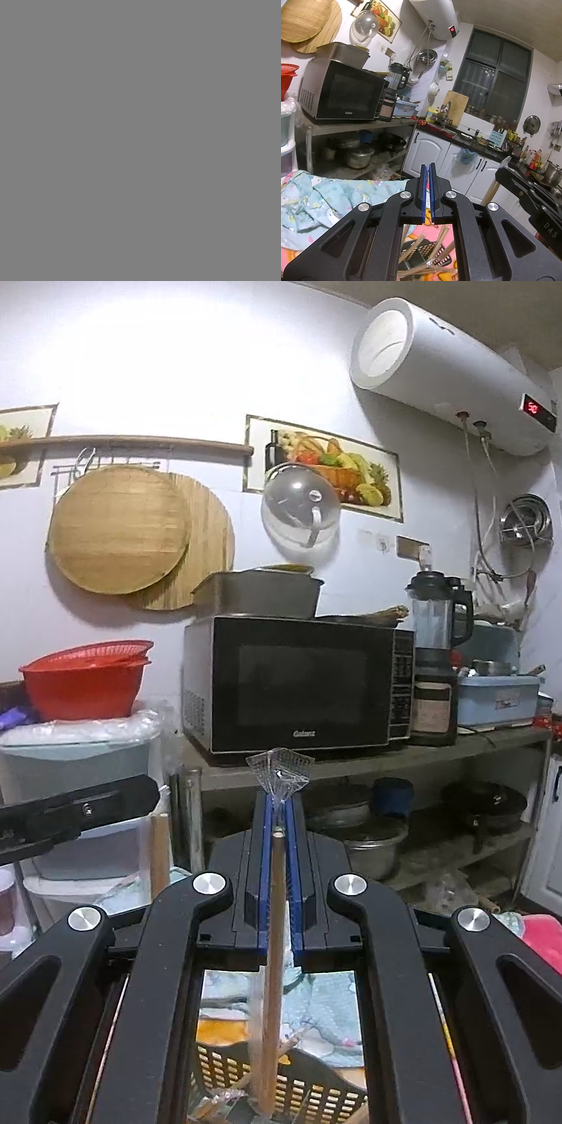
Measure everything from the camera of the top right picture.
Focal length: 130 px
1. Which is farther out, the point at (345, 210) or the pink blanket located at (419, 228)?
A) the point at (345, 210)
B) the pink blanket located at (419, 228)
B) the pink blanket located at (419, 228)
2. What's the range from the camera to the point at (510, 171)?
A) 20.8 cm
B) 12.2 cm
B) 12.2 cm
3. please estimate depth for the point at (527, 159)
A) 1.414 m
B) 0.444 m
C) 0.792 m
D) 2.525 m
A) 1.414 m
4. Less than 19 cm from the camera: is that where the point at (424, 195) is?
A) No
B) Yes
B) Yes
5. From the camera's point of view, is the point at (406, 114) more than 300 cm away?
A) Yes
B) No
B) No
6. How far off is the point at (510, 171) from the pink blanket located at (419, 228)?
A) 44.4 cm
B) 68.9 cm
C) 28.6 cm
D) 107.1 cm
A) 44.4 cm
